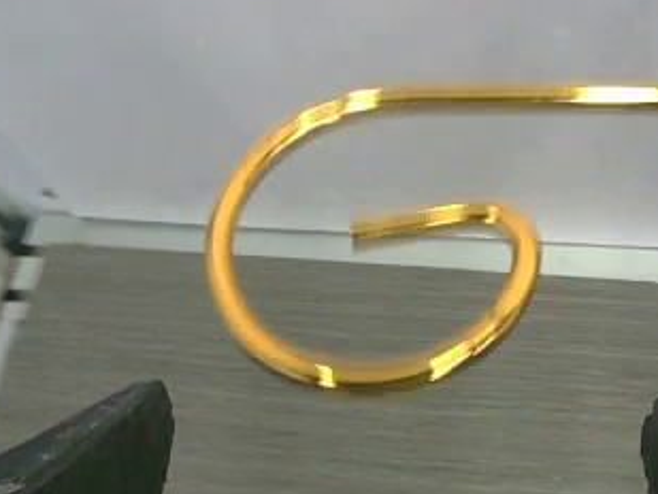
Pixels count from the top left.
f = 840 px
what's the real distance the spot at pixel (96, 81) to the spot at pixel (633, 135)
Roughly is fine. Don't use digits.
Two hundred forty-three millimetres.
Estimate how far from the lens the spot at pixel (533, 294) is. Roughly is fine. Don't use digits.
Four hundred twenty-three millimetres.
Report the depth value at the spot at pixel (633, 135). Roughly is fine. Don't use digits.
Three hundred sixty-one millimetres.
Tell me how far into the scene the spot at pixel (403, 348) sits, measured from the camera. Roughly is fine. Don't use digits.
Four hundred twenty-four millimetres.
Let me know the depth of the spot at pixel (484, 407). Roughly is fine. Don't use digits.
Four hundred millimetres.
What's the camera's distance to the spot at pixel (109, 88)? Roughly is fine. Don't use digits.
Four hundred millimetres.
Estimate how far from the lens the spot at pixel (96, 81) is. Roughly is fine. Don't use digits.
Three hundred ninety-eight millimetres.
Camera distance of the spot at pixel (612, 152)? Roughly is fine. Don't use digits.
Three hundred seventy-four millimetres.
